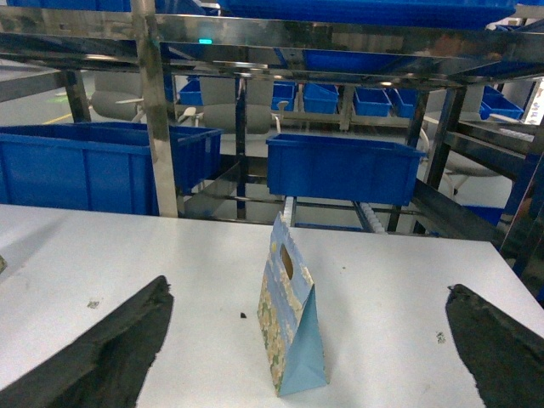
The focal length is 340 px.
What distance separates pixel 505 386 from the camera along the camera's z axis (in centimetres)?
7.7

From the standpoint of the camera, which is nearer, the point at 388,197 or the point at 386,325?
the point at 386,325

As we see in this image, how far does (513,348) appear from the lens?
75mm

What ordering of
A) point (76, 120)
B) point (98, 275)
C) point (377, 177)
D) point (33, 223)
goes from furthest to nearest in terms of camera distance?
1. point (76, 120)
2. point (377, 177)
3. point (33, 223)
4. point (98, 275)

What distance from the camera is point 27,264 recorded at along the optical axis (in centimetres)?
53.1

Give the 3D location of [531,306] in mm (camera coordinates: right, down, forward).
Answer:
(376, 140, 500)

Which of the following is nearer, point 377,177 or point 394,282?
point 394,282

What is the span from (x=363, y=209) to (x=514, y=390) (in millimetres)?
939

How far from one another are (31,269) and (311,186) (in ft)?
2.387

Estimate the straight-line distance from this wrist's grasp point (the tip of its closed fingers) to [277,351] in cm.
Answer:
29.6

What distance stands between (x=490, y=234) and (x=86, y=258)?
79.9 centimetres

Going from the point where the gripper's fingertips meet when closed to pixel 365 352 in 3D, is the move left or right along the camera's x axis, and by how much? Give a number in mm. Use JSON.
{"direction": "right", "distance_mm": 96}

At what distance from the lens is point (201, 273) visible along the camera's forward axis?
0.532 meters

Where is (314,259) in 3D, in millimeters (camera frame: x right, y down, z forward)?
(60, 81, 575)

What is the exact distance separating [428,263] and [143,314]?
57.8 cm

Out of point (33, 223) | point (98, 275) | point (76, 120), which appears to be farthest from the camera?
point (76, 120)

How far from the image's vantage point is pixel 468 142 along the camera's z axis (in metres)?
1.002

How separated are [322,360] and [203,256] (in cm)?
29.1

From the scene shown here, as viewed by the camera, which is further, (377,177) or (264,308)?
(377,177)

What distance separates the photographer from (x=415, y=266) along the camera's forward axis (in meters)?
0.570

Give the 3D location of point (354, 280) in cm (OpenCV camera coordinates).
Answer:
(11.9, 10.8, 53.0)

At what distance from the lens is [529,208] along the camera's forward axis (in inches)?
23.92

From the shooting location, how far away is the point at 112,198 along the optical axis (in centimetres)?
73.3

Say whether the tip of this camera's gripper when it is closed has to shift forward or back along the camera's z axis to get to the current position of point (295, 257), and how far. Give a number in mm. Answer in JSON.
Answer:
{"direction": "forward", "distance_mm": 224}

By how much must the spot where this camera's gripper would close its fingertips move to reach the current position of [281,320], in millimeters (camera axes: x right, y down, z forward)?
(-6, 92, 258)

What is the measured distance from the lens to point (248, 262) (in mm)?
561

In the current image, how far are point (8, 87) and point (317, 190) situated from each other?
0.990 metres
